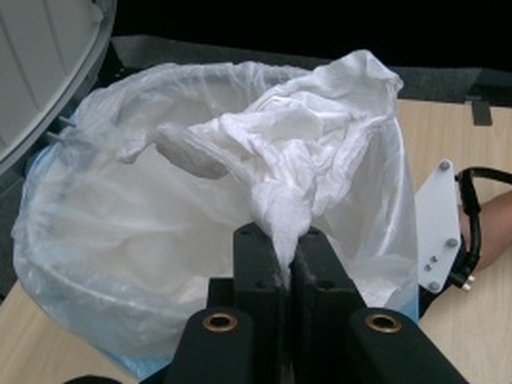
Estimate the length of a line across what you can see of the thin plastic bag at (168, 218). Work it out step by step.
True size ≈ 21.6 cm
Edges: (13, 236), (412, 192)
Size in the image = √((412 − 13)² + (236 − 192)²) = 401 px
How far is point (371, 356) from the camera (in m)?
0.063
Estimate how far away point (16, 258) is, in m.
0.225
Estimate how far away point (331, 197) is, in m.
0.131
